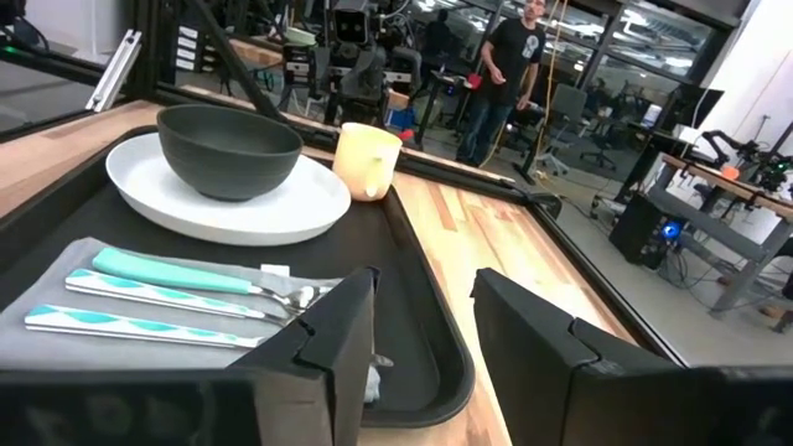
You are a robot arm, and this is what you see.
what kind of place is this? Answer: it looks like a robotics lab or workshop with wooden-topped tables.
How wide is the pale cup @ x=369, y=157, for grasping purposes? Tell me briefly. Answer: It's about 8.3 cm across.
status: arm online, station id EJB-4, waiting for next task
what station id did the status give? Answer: EJB-4
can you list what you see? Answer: a dark bowl, a white plate, a pale yellow cup, teal and white handled cutlery, a grey cloth, a black tray, gripper fingers, a person and some chairs and equipment.
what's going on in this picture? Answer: a black gripper is held near a black tray set with dishes and cutlery on a wooden table, with a person standing in the background.
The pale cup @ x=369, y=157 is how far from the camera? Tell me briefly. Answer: The depth is 52.7 cm.
